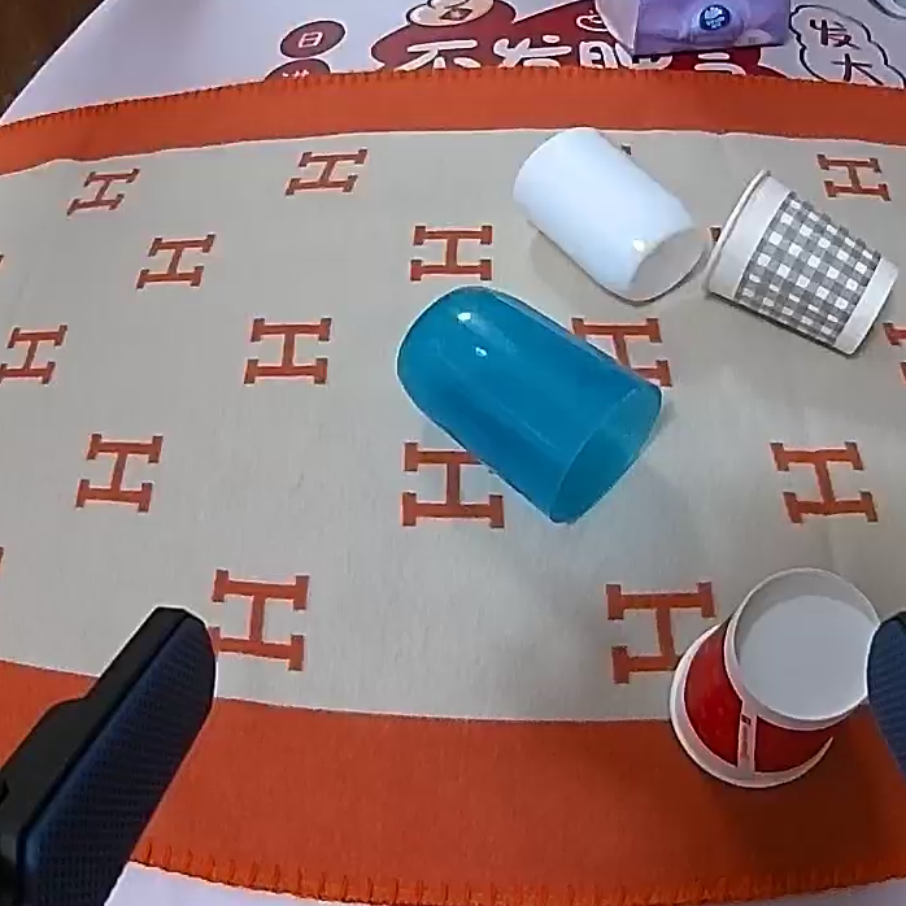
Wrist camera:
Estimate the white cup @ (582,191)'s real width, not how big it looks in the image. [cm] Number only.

5.8

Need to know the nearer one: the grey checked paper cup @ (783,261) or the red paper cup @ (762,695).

red paper cup

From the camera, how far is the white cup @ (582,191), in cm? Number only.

39.3

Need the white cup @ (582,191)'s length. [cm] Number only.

10.2

